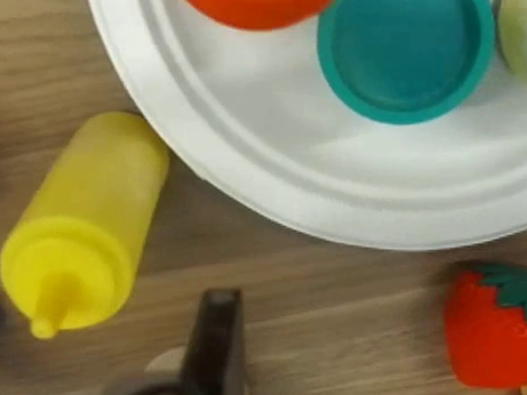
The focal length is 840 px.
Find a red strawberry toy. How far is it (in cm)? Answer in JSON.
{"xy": [504, 331], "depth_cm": 29.4}
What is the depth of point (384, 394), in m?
0.349
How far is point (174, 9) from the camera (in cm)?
27.7
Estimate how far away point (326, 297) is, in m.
0.331
